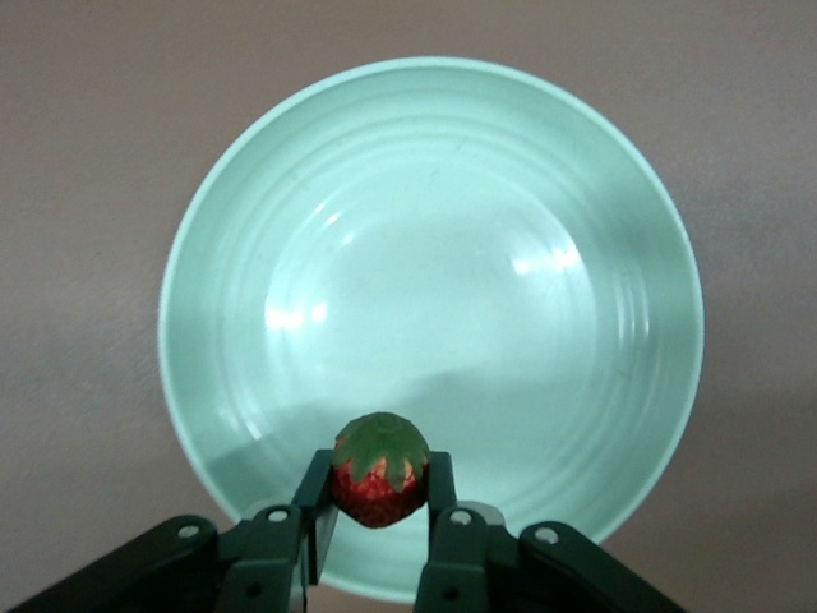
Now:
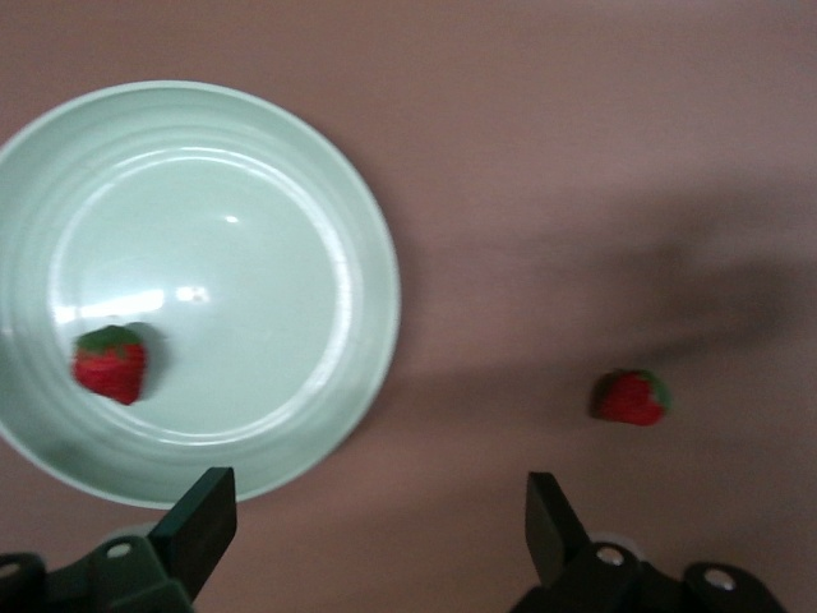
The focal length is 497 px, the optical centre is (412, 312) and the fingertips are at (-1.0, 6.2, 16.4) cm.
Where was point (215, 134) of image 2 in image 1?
[446, 125]
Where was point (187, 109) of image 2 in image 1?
[417, 95]
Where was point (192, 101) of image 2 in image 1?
[428, 84]
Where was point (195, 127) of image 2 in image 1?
[425, 117]
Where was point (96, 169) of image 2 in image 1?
[306, 179]
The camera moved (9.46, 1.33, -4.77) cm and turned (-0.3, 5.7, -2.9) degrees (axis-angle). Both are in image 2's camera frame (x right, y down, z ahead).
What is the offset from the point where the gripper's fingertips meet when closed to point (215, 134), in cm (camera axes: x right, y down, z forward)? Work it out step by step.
In image 1: (446, 125)
Lens distortion: small
Corrected for the turn = (446, 125) rotated by (0.3, -5.7, 2.9) degrees = (406, 123)
Shift in x = 406 − 215 = 191 px
Pixels from centre = 406 − 412 = -6 px
Depth = (focal length × move right − pixels from centre × move ahead) ÷ shift = (497 × 9.46 − (-6) × (-4.77)) ÷ 191 = (4701.62 − 28.62) ÷ 191 = 4673 ÷ 191 = 24.5 cm
Right of the camera = (x − centre x) × depth ÷ focal length = (215 − 412) × 24.5 ÷ 497 = -9.7 cm
Down from the camera = (y − centre y) × depth ÷ focal length = (134 − 312) × 24.5 ÷ 497 = -8.8 cm
Offset = (right, down, depth) − fingertips = (-9.7, -8.8, 24.5) − (-1.0, 6.2, 16.4) = (-8.7, -15.0, 8.1) cm
Between the fingers? no
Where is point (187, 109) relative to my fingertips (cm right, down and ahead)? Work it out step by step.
In image 1: (417, 95)
Lens distortion: small
Corrected for the turn = (417, 95) rotated by (0.3, -5.7, 2.9) degrees = (379, 91)
Shift in x = 379 − 187 = 192 px
Pixels from centre = 379 − 412 = -33 px
Depth = (focal length × move right − pixels from centre × move ahead) ÷ shift = (497 × 9.46 − (-33) × (-4.77)) ÷ 192 = (4701.62 − 157.41) ÷ 192 = 4544.21 ÷ 192 = 23.7 cm
Right of the camera = (x − centre x) × depth ÷ focal length = (187 − 412) × 23.7 ÷ 497 = -10.7 cm
Down from the camera = (y − centre y) × depth ÷ focal length = (109 − 312) × 23.7 ÷ 497 = -9.7 cm
Offset = (right, down, depth) − fingertips = (-10.7, -9.7, 23.7) − (-1.0, 6.2, 16.4) = (-9.7, -15.9, 7.3) cm
Between the fingers? no
